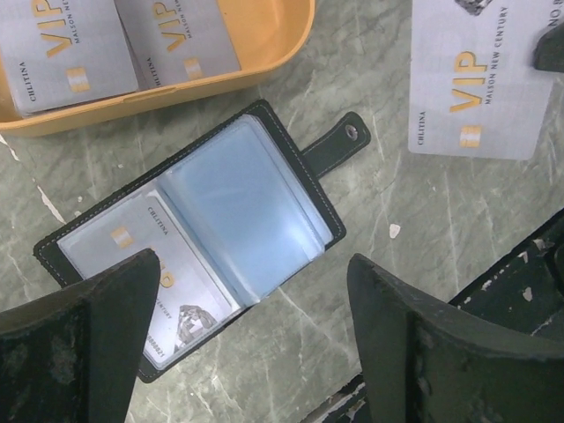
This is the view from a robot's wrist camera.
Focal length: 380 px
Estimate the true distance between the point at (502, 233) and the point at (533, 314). Looks like 7.5cm.
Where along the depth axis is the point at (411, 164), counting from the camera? 27.0cm or so.
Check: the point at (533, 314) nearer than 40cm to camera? yes
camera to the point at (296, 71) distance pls 24.1cm.
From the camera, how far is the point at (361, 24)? Close to 25.2cm.
